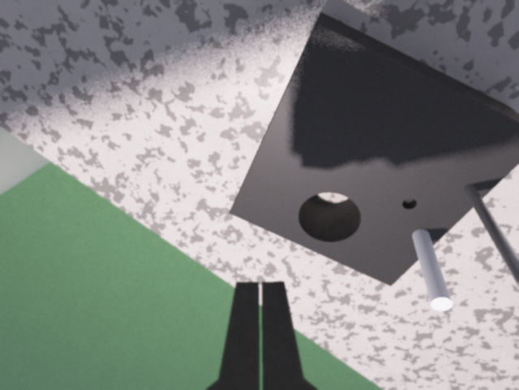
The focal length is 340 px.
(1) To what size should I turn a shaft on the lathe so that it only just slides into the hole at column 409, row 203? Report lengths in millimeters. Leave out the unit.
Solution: 7
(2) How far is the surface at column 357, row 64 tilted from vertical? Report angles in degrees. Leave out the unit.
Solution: 90
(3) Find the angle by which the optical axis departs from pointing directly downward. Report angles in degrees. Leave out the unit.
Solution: 35
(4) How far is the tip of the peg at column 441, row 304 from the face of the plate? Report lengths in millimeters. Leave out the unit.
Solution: 45
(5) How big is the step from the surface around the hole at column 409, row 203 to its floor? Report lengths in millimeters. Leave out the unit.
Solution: 6
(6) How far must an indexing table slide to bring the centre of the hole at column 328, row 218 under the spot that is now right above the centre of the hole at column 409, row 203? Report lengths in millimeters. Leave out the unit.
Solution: 41
